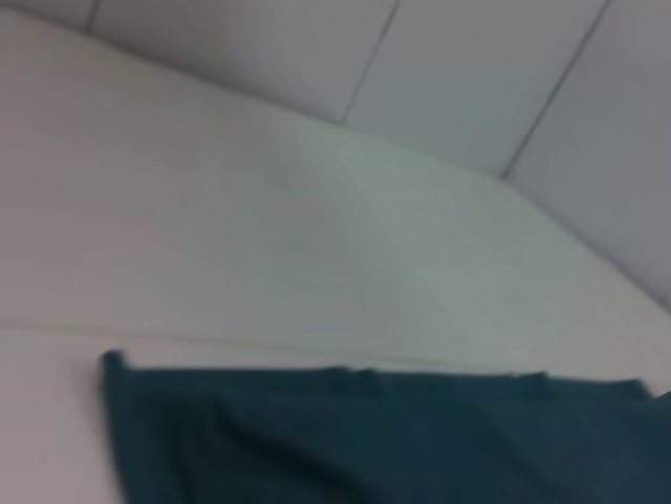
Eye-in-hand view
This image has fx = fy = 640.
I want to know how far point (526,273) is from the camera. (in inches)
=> 32.2 in
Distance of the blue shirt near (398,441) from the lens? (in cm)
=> 39.4 cm
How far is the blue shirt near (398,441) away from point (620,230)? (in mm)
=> 812 mm
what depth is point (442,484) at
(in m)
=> 0.376 m
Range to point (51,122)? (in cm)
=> 57.9 cm
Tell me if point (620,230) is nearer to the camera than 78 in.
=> Yep
